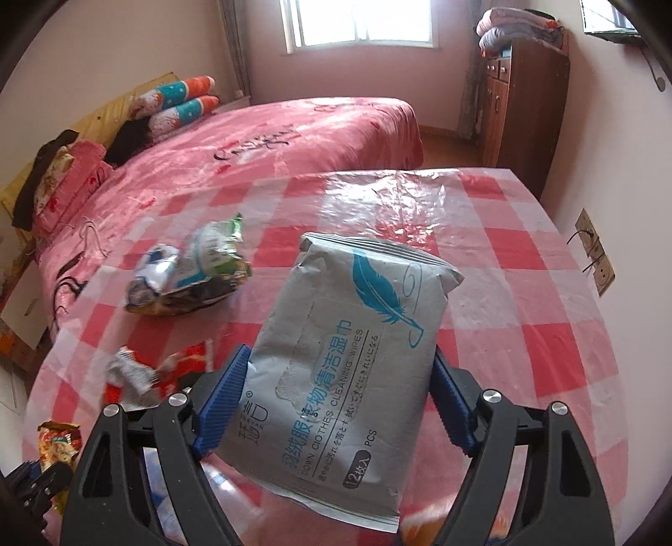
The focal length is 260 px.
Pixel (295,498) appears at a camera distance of 7 cm.
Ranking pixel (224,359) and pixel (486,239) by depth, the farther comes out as pixel (486,239).
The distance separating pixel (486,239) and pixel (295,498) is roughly 24 cm.
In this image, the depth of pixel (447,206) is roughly 25 cm.
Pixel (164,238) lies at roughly 28 cm from the camera.
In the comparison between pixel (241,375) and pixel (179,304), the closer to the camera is pixel (241,375).
